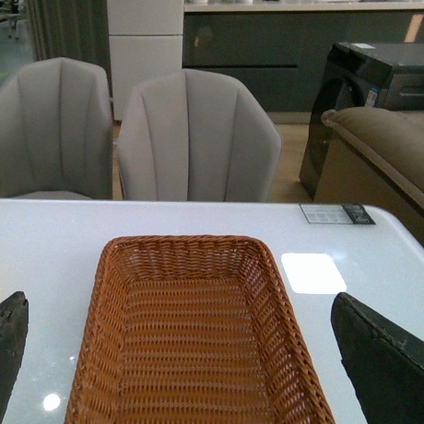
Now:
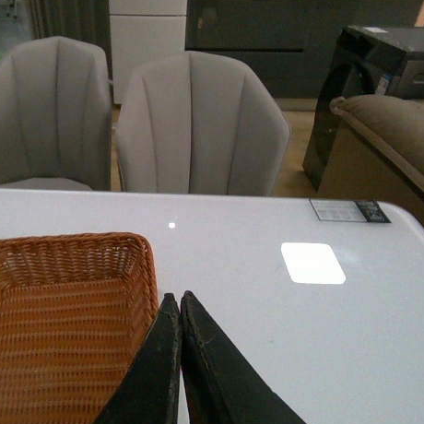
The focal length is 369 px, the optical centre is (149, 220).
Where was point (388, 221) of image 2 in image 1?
[373, 223]
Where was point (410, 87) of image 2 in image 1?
[397, 99]
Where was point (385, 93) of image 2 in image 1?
[374, 105]
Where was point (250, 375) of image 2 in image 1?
on the gripper
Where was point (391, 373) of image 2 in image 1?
hidden
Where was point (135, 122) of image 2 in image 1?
[135, 136]
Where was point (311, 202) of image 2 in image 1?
[300, 206]
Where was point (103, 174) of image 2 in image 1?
[105, 187]
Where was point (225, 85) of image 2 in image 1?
[219, 100]
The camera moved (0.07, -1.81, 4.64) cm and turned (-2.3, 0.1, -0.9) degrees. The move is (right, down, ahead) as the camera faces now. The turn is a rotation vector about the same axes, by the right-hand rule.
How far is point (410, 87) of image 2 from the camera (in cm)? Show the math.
Same point in image 1: (397, 99)
Lens distortion: small
Corrected for the turn = (397, 99) rotated by (2.3, -0.1, 0.9) degrees = (402, 87)
Shift in x = 402 - 410 = -8 px, too small to triangulate
Depth by eye: about 140.4 cm
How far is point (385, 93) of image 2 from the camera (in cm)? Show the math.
Same point in image 1: (374, 105)
Lens distortion: small
Corrected for the turn = (374, 105) rotated by (2.3, -0.1, 0.9) degrees = (378, 92)
Shift in x = 378 - 385 = -7 px, too small to triangulate
Depth by eye: about 145.2 cm
